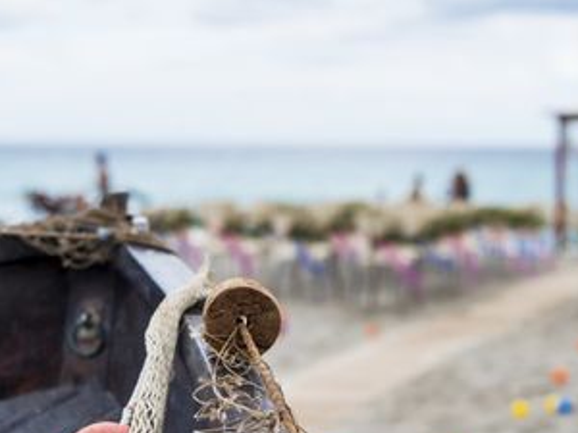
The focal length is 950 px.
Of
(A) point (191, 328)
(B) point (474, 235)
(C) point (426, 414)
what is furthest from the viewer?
(B) point (474, 235)

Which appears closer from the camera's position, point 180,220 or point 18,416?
point 18,416

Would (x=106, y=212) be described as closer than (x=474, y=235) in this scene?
Yes

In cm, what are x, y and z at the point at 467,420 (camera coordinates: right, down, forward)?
(144, 165, 759)

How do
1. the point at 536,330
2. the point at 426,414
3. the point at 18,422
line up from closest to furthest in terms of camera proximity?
1. the point at 18,422
2. the point at 426,414
3. the point at 536,330

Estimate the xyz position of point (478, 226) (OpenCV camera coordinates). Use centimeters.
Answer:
(338, 17, 1678)

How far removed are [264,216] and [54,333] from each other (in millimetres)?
13630

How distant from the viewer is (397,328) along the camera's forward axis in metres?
12.3

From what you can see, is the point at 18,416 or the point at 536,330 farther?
the point at 536,330

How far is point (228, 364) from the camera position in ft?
5.75

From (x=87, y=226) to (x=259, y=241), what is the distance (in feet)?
43.7

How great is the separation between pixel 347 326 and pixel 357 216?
10.6 ft

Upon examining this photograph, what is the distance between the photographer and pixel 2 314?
312cm

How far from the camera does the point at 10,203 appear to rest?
40063 mm

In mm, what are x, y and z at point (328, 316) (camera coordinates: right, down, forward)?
(555, 1398, 13251)

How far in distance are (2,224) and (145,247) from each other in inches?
22.3

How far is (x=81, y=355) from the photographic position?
3.13 meters

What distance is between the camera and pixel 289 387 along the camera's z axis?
30.4 feet

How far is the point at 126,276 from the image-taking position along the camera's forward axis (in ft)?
9.92

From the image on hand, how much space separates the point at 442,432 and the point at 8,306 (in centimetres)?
486

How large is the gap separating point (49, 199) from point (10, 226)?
34.0 inches

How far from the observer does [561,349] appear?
1026 centimetres

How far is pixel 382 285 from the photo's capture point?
15703 mm
